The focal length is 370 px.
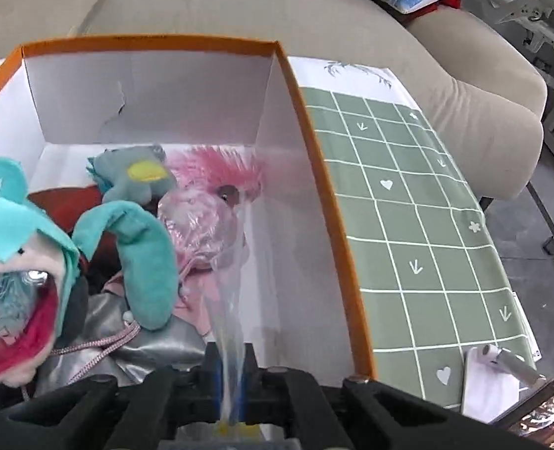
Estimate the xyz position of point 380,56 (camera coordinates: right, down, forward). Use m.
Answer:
(0.192, -0.304, 0.603)

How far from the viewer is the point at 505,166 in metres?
0.747

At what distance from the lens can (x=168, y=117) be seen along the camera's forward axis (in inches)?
11.92

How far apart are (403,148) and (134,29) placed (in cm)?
44.1

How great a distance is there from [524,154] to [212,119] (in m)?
0.773

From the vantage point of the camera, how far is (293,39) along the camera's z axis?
0.558m

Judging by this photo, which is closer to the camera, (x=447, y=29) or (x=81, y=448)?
(x=81, y=448)

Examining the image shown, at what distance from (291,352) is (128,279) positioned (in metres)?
0.100

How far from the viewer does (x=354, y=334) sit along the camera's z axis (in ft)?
0.430

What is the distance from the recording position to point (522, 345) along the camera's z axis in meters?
0.271

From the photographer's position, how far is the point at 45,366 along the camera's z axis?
15.4 centimetres

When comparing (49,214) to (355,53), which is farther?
(355,53)

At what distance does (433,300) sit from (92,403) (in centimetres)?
27.3

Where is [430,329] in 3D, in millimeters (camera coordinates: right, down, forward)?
(122, 78, 264)

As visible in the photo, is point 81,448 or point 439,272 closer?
point 81,448

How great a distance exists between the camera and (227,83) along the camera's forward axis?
0.287 metres

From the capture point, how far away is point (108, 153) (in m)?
0.263

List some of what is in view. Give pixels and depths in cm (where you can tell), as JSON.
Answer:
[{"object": "small blue-grey plush", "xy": [132, 175], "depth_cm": 24.3}, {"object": "beige sofa", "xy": [236, 5], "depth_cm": 60.3}, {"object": "teal-haired plush doll pouch", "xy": [5, 231], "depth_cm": 10.9}, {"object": "green grid cloth", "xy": [409, 208], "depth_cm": 34.5}, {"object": "clear plastic bag", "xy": [228, 307]}, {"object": "orange-rimmed white box", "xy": [331, 209], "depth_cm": 16.2}]
